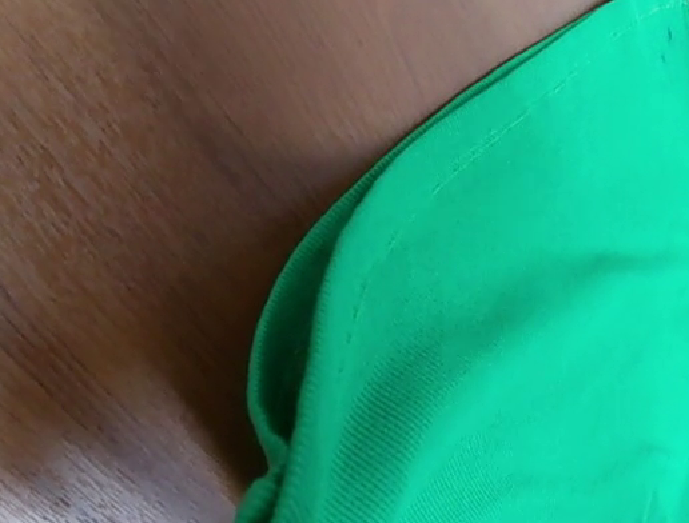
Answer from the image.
If I'm looking through this camera, how far away is the surface at <465, 95> in centimeters?
17.3 cm.

What is the depth value of the surface at <468, 314> in centimeters?
17.5 cm.

Which one's nearer, the surface at <438, 114> or the surface at <146, 300>?
The surface at <146, 300>.

Which is closer to where the photo was taken from, the surface at <672, 6> or the surface at <297, 179>?
The surface at <297, 179>.

If I'm looking through this camera, how far away is the surface at <505, 23> in centimeters?
18.4 cm.

